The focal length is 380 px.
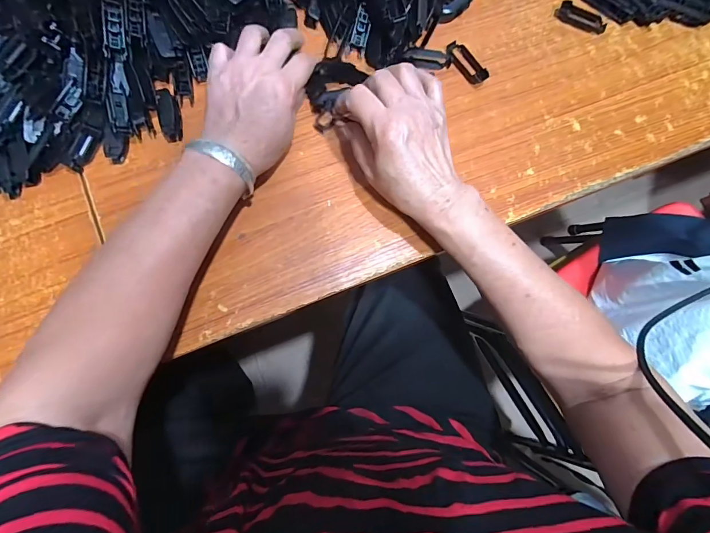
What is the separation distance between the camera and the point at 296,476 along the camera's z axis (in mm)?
297

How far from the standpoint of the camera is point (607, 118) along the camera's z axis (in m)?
0.411

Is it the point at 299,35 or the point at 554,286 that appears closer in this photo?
the point at 554,286

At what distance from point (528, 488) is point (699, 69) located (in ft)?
1.599

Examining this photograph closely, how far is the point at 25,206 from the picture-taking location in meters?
0.362

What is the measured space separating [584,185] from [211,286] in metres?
0.392

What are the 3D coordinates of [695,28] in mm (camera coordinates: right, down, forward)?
(385, -269, 430)

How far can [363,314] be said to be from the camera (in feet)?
1.622

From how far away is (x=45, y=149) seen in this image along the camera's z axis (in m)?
0.355

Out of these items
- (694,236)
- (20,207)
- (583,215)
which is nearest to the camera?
(20,207)

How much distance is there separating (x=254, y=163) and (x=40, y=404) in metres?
0.226

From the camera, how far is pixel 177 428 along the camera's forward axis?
45.1cm

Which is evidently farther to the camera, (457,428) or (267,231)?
(457,428)

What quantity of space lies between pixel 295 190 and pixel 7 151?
266mm

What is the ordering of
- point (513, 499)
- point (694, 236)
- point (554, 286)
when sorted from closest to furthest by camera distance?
point (513, 499)
point (554, 286)
point (694, 236)

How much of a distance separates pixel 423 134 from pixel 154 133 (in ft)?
0.876

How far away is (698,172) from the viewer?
43.89 inches

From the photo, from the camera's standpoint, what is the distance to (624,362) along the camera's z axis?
0.302 meters

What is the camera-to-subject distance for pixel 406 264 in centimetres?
37.8

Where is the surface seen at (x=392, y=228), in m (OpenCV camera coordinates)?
(0.038, -0.038, 0.382)

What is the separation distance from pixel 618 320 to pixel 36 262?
2.196 ft

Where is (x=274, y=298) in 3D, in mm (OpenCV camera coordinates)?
(-77, 31, 362)

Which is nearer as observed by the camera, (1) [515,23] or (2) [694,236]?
(1) [515,23]
